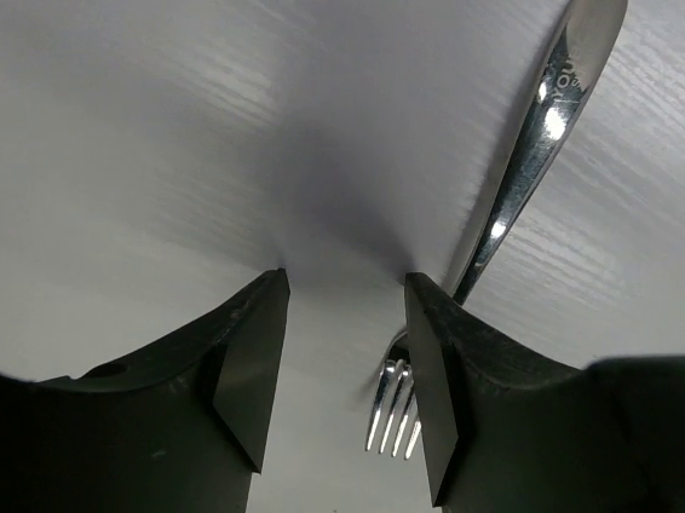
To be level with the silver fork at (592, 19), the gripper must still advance 1.0 inches.
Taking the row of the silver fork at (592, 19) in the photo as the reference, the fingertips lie below it.
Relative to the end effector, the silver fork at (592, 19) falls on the right.
